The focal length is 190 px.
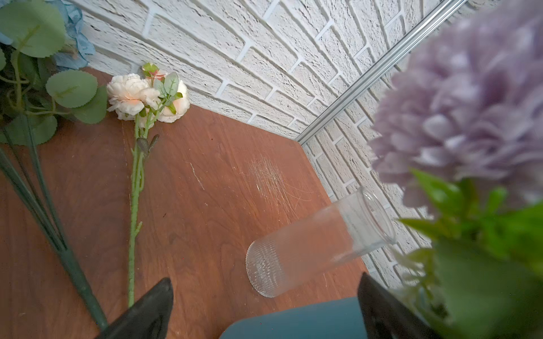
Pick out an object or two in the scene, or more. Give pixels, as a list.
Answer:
- clear glass (317, 243)

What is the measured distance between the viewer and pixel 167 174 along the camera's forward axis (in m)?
0.293

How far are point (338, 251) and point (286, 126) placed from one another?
54.0 cm

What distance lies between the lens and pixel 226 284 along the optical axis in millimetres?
264

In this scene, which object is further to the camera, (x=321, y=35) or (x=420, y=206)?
(x=321, y=35)

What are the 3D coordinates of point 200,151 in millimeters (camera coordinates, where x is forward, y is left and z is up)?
(366, 127, 45)

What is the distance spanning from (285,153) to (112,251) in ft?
1.648

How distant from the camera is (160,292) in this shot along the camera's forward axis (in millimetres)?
82

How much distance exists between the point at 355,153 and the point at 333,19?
0.391m

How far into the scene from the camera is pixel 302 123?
73.7 cm

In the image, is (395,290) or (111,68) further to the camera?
(111,68)

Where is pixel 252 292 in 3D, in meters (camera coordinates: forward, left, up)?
(0.285, 0.021, -0.162)

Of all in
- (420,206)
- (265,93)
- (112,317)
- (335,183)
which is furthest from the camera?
(335,183)

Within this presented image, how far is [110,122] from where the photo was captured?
0.273m

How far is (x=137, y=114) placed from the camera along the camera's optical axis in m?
0.280

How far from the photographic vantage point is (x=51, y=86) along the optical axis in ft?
0.661

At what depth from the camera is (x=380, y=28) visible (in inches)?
20.38

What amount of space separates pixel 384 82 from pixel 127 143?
2.391ft
